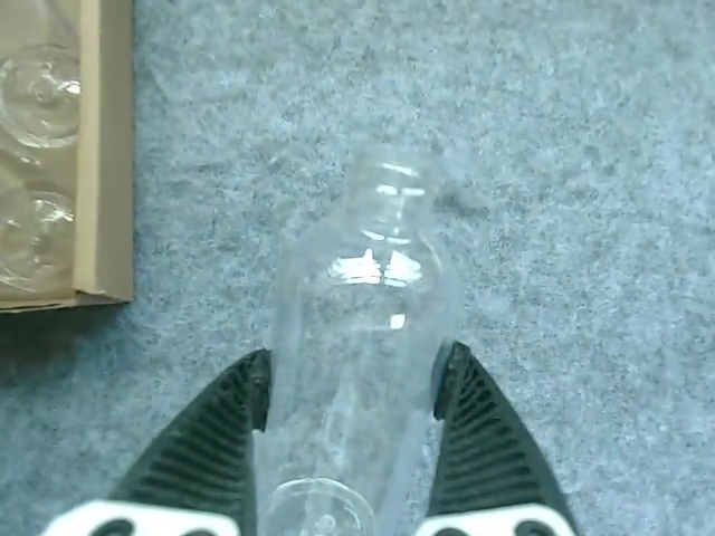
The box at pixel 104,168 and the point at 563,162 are 16.4 cm apart.
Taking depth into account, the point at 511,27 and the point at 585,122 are 4.9 cm apart.
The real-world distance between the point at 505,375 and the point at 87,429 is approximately 14.6 cm.
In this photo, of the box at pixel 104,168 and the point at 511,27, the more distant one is the point at 511,27.
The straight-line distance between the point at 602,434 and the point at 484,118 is 13.0 cm.
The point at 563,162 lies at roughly 20.2 cm from the camera.
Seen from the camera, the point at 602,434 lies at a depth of 19.2 cm.
